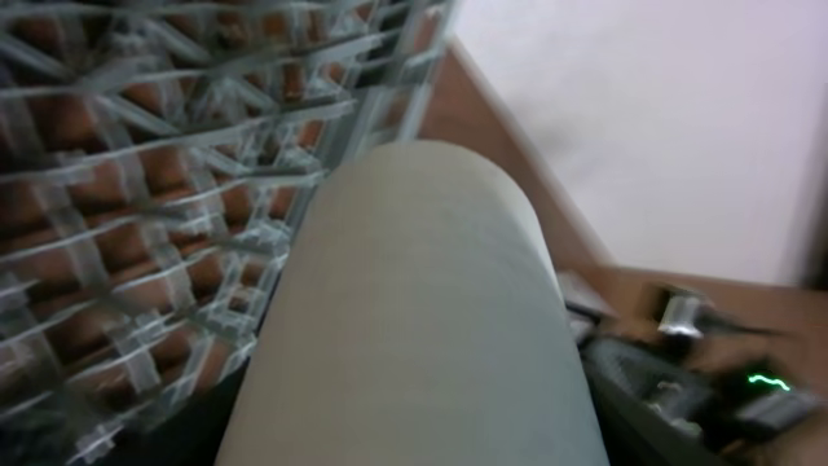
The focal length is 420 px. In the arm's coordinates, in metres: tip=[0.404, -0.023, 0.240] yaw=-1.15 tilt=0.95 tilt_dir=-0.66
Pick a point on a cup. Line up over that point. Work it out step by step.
Cup: at (414, 298)
Spot straight below the gripper: (413, 382)
Offset right in the image ≈ -0.015 m
Offset up in the image ≈ 0.023 m
Image right, in the arm's axes = (cos(yaw), sin(yaw)) = (cos(-1.15), sin(-1.15)) = (0.408, -0.913)
Image up, in the arm's axes = (-sin(yaw), cos(yaw)) = (0.913, 0.408)
Move = offset right · image right + offset up · image up = -0.015 · (0.408, -0.913) + 0.023 · (0.913, 0.408) = (0.015, 0.023) m
New position = tip + move = (0.404, -0.023) + (0.015, 0.023) = (0.419, 0.000) m
Length of the move = √(0.015² + 0.023²) = 0.027 m
Lined up to begin with (within 0.02 m)? 0.027 ≥ 0.02, so no
